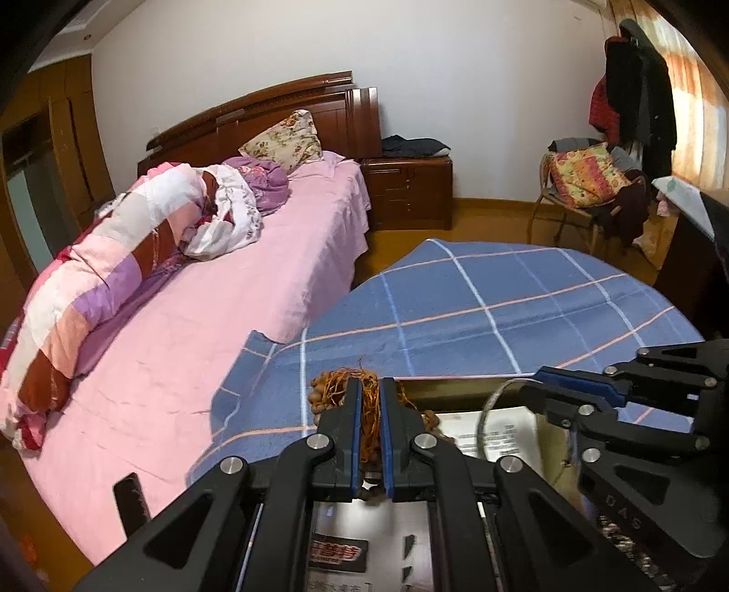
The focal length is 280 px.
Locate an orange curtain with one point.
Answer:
(696, 113)

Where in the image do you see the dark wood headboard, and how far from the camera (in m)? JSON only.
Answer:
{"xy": [274, 113], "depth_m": 1.378}

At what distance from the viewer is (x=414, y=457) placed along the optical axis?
7.3 centimetres

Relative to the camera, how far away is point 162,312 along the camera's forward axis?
1.898 ft

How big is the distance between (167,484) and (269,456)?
0.909ft

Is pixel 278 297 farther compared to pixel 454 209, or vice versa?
pixel 454 209

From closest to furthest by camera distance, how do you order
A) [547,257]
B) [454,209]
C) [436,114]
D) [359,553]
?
[359,553] → [547,257] → [436,114] → [454,209]

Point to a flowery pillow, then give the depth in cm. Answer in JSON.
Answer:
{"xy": [284, 139], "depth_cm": 133.4}

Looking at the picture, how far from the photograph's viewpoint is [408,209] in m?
1.612

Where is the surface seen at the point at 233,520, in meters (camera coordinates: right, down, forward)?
(-0.031, 0.047, 0.046)

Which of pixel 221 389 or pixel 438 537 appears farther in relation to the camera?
pixel 221 389

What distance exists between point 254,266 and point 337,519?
2.197 ft

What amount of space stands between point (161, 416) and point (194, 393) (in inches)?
3.08

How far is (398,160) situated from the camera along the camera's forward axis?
57.27 inches

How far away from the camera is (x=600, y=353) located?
0.691 ft

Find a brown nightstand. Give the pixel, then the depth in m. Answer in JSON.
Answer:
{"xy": [407, 190], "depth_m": 1.536}

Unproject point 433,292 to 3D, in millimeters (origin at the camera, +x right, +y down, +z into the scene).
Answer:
(70, -23, 293)

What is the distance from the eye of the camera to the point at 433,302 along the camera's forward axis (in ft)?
0.925

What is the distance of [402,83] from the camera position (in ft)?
4.518

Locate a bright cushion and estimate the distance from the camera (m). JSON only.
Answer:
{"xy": [585, 175], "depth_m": 0.954}

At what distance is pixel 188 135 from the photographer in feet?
4.789

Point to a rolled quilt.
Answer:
(90, 273)

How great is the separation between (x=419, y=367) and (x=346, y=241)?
33.74 inches
